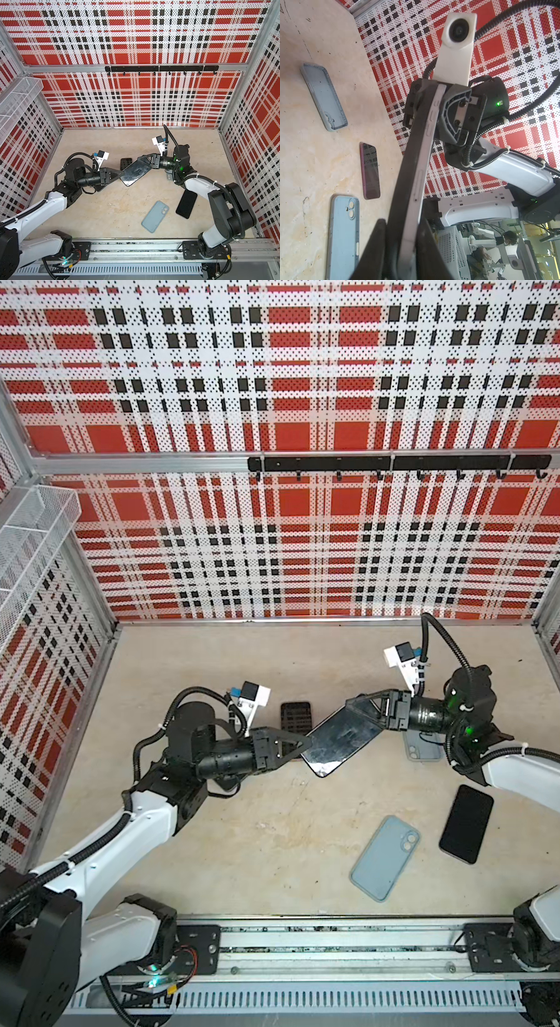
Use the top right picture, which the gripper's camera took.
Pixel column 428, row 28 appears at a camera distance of 25.8 inches.
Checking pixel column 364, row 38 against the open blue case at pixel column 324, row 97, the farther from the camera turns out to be pixel column 364, row 38.
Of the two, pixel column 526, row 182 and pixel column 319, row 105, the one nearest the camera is pixel column 319, row 105.
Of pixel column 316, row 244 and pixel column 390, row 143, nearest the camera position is pixel column 316, row 244.
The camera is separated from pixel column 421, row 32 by 26.1 inches.
